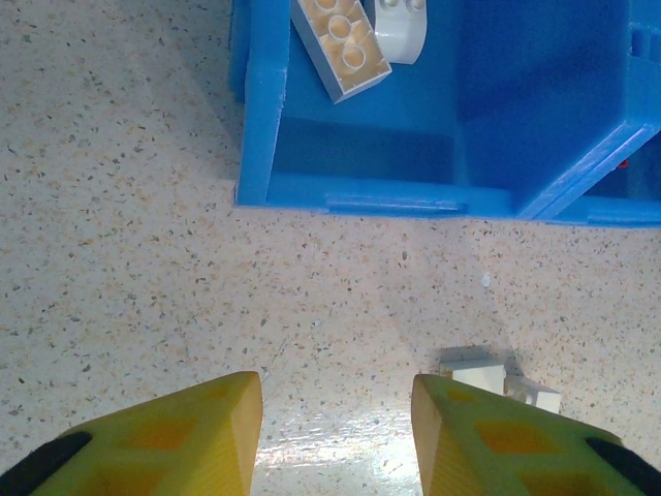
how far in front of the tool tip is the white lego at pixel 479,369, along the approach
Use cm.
12.5 centimetres

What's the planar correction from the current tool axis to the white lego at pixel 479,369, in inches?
right 3.6 inches; down 4.4 inches

